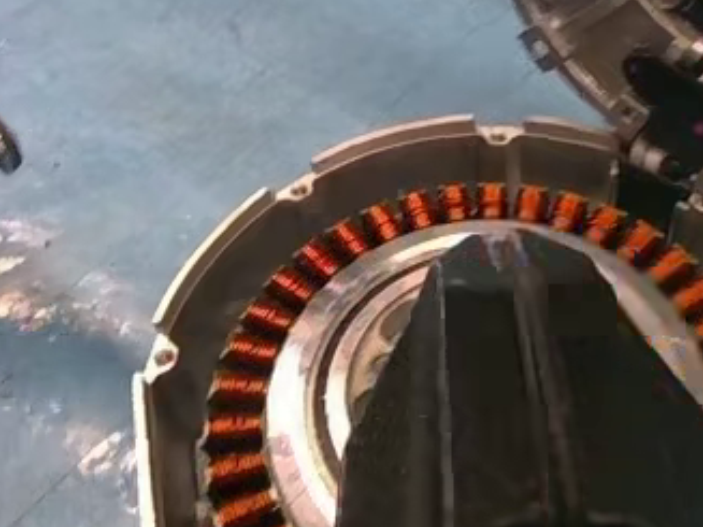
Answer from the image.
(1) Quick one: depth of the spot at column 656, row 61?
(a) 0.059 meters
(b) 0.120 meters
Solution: (b) 0.120 meters
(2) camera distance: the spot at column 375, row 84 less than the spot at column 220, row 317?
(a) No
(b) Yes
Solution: (a) No
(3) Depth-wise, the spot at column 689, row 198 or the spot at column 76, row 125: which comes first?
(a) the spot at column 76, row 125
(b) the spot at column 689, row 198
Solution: (b) the spot at column 689, row 198
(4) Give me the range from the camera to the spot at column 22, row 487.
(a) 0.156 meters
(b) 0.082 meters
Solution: (a) 0.156 meters
